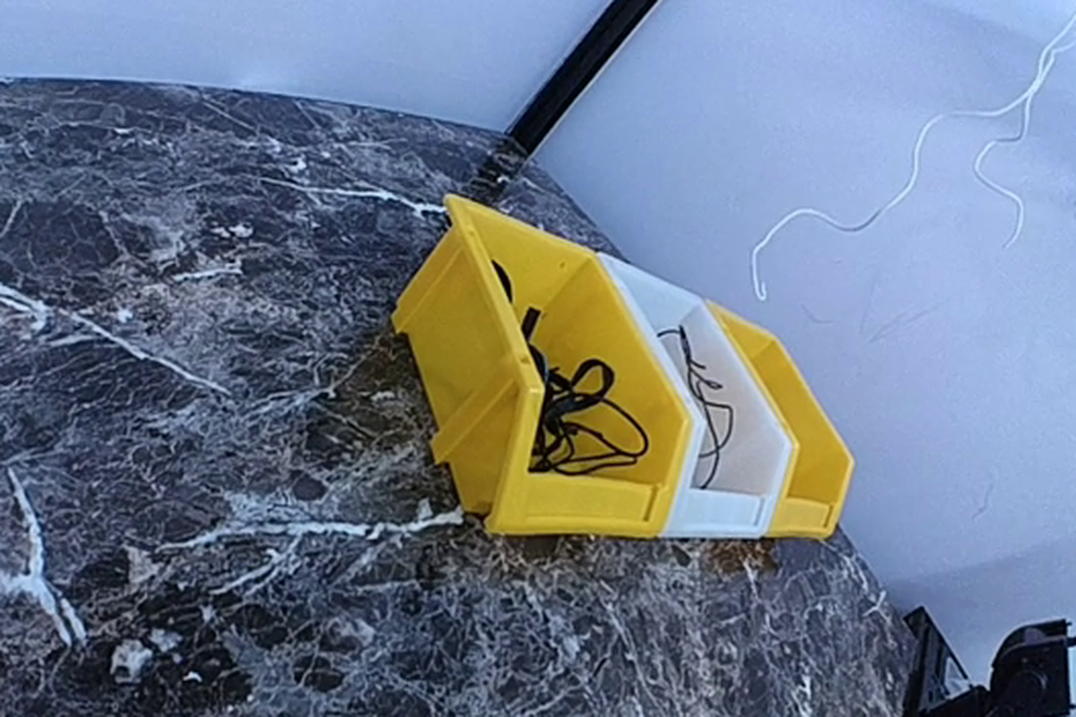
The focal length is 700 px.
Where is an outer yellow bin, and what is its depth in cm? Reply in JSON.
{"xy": [456, 313], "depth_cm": 35.2}
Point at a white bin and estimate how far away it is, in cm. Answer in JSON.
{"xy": [736, 503], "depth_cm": 41.8}
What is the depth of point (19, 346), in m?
0.244
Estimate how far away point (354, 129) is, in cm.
53.2
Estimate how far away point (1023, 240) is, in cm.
50.8
